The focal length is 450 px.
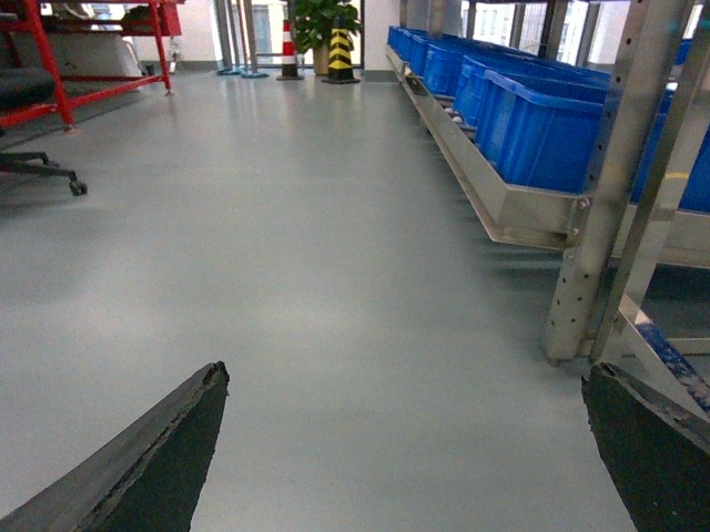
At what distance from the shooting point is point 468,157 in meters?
1.007

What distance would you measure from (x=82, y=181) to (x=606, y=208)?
1.988m

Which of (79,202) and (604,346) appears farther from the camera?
(79,202)

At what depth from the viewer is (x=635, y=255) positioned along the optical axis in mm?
719

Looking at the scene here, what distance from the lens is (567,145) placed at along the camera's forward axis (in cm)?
77.2

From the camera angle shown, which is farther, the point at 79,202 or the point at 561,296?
the point at 79,202

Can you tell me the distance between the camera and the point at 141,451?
7.2 centimetres

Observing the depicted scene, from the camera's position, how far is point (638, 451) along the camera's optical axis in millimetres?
82

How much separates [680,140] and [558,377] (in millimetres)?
487

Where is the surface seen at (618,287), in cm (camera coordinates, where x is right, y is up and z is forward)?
(44.7, -2.2, 77.0)

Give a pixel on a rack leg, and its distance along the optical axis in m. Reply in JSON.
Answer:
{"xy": [588, 221], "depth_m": 0.743}

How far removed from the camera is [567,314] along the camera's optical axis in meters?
0.841

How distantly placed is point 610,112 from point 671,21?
12.7 cm

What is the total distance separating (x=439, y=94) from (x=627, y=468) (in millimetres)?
1627

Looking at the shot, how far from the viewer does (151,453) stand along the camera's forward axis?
74 mm

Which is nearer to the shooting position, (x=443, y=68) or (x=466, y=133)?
(x=466, y=133)

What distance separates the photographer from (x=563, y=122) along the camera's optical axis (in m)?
0.749

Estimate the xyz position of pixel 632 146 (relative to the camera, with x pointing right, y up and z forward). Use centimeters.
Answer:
(41.4, 19.8, 67.6)
